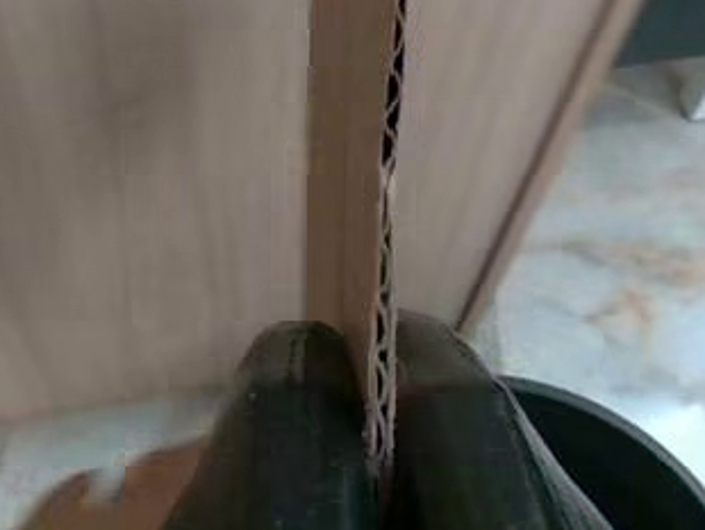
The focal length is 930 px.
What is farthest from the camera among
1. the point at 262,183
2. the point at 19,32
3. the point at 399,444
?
the point at 262,183

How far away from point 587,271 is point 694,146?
0.702 ft

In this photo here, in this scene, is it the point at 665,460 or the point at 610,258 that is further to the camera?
the point at 610,258

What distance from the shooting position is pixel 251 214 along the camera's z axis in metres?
0.537

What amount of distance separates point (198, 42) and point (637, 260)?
0.650 m

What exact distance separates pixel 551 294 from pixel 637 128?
0.243 meters

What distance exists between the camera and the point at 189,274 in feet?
1.887

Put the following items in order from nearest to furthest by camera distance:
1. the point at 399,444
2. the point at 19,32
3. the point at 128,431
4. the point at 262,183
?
the point at 399,444 < the point at 19,32 < the point at 262,183 < the point at 128,431

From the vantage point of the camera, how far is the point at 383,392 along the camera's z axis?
7.2 cm

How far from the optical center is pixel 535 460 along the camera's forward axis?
0.219 feet

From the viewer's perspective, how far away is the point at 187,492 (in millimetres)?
66

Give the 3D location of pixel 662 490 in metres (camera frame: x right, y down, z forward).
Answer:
(0.180, 0.132, 0.550)

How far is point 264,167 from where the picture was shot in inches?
19.76

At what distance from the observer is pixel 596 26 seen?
0.484 meters

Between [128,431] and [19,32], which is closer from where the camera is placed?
[19,32]

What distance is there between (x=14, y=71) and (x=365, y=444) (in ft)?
1.202

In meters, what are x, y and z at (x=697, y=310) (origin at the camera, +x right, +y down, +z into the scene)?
(0.333, 0.045, 0.925)

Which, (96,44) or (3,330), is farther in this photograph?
(3,330)

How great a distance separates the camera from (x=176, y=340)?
2.141 ft

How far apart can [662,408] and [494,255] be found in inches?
12.49

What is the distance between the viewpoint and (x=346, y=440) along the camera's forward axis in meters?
0.067

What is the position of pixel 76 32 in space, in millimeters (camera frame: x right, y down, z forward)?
(-117, -98, 383)

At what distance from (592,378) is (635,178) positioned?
9.60 inches
